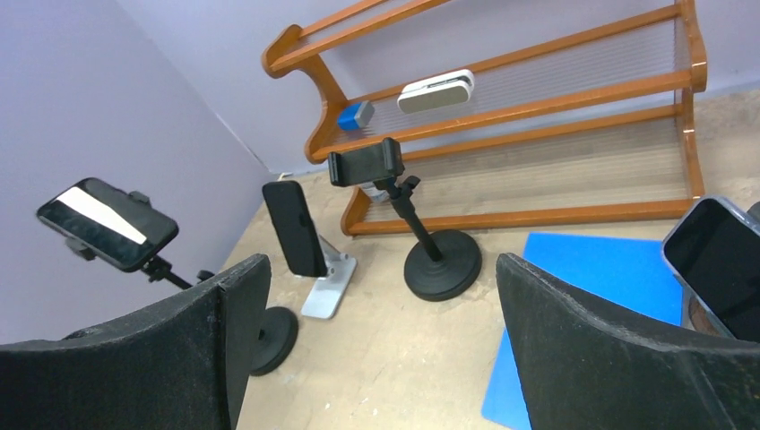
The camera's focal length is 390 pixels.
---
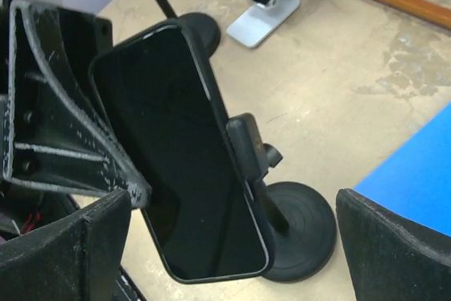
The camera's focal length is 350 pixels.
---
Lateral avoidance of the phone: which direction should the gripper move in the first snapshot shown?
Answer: Left
